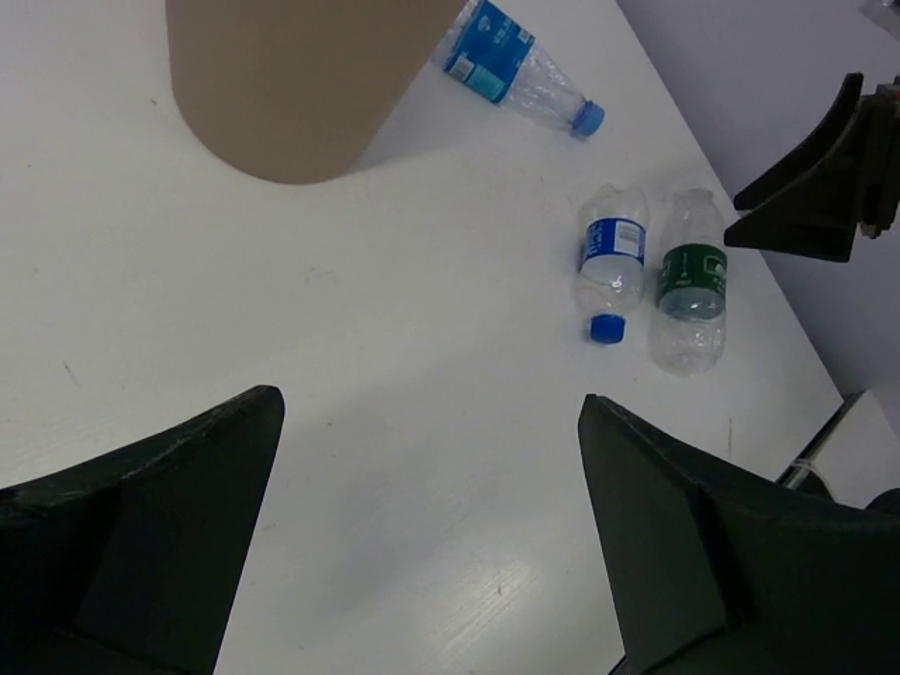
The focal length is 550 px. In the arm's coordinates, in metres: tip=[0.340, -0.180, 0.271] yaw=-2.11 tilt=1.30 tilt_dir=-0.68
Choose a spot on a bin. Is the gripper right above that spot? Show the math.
Bin: pixel (288, 79)
Where the gripper would land: (268, 497)
Offset right in the image: about -0.039 m (as if seen from straight overhead; perspective puts the point's pixel right of the landing spot)
Offset up in the image: about 0.218 m
Image right, in the arm's axes = (cos(yaw), sin(yaw)) = (cos(-2.11), sin(-2.11)) = (-0.513, -0.858)
Image up, in the arm's axes = (-sin(yaw), cos(yaw)) = (0.858, -0.513)
Move = offset right * image right + offset up * image up = -0.039 * (-0.513, -0.858) + 0.218 * (0.858, -0.513) = (0.207, -0.078) m
Goal = tip + move = (0.340, -0.180) + (0.207, -0.078) = (0.547, -0.258) m
Distance to move = sqrt(0.207^2 + (-0.078)^2) = 0.221 m
Lined up (within 0.02 m)? 0.221 >= 0.02, so no
